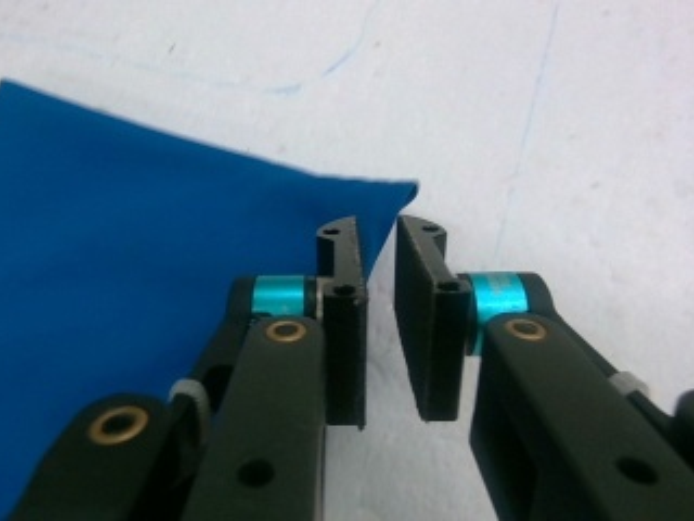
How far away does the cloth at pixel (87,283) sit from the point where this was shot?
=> Looks like 0.148 m.
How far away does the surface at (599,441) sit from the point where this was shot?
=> Looks like 0.052 m.
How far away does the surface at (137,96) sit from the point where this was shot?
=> Looks like 0.186 m.
